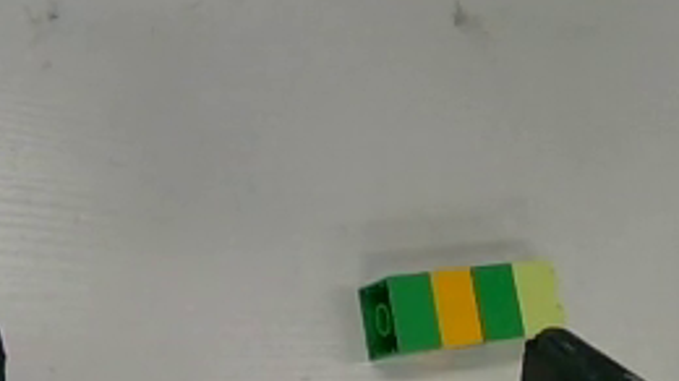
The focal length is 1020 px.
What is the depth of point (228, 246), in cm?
42.2
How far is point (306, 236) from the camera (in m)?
0.434
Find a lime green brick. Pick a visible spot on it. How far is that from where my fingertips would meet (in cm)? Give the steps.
Where the fingertips would meet: pixel (254, 346), depth ≈ 14.9 cm
Lime green brick: pixel (497, 285), depth ≈ 42.4 cm
Forward = object depth - fingertip depth = 42.4 - 14.9 = 27.5 cm
Right of the fingertips ≈ 9.0 cm
Down from the fingertips ≈ 0.6 cm
Distance = √(forward² + right² + down²) = √(27.5² + 9.0² + 0.6²) = 28.9 cm
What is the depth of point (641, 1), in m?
0.524
